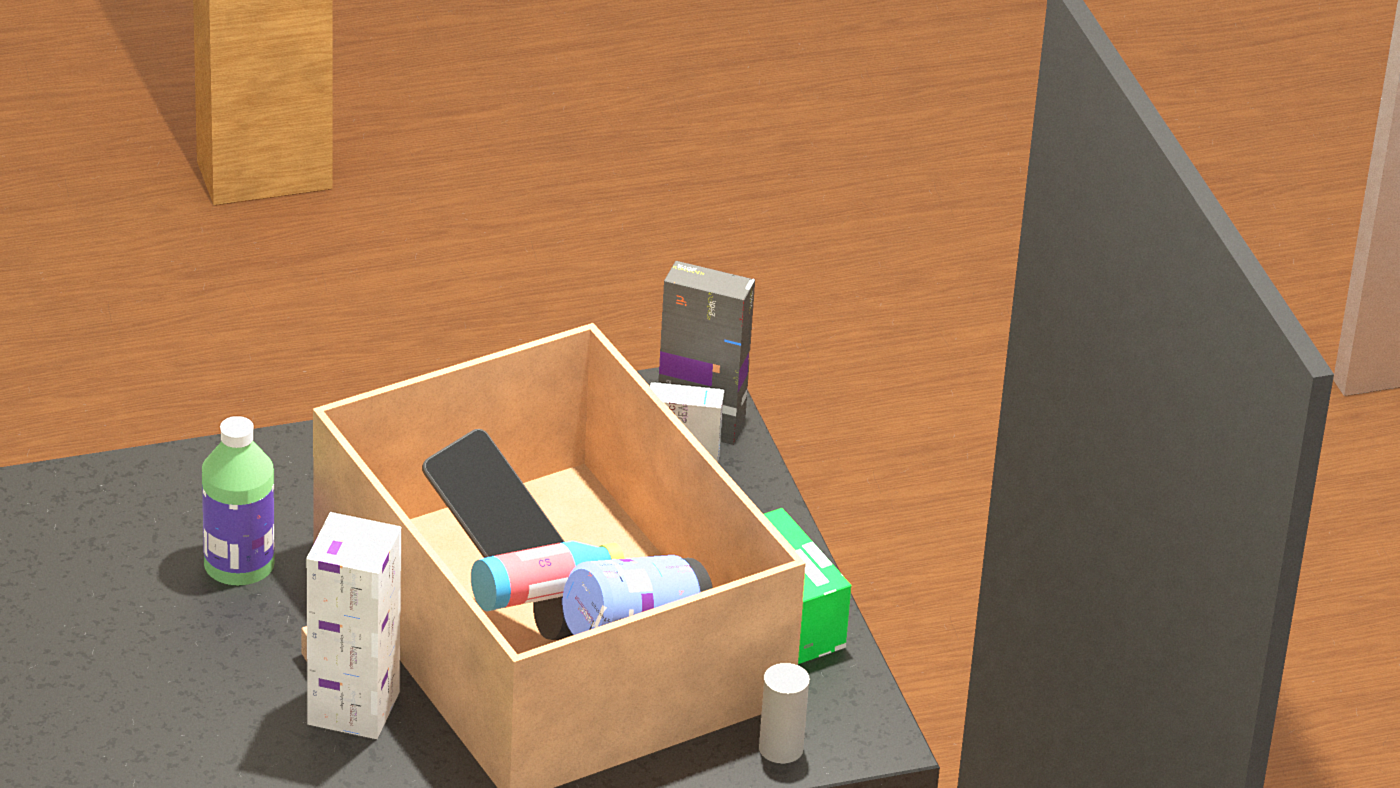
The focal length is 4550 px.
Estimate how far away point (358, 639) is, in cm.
409.3
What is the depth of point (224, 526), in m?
4.28
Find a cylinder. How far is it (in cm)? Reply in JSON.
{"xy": [784, 713], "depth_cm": 412.7}
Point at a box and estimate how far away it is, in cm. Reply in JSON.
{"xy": [353, 625], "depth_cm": 408.5}
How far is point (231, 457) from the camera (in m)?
4.25
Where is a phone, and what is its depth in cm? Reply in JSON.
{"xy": [488, 497], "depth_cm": 421.8}
